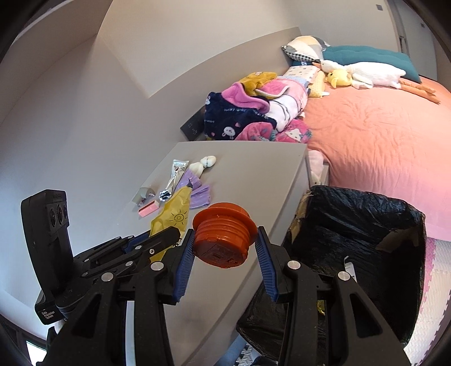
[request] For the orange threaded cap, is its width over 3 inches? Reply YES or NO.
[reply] NO
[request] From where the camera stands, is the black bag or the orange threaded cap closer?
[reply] The orange threaded cap
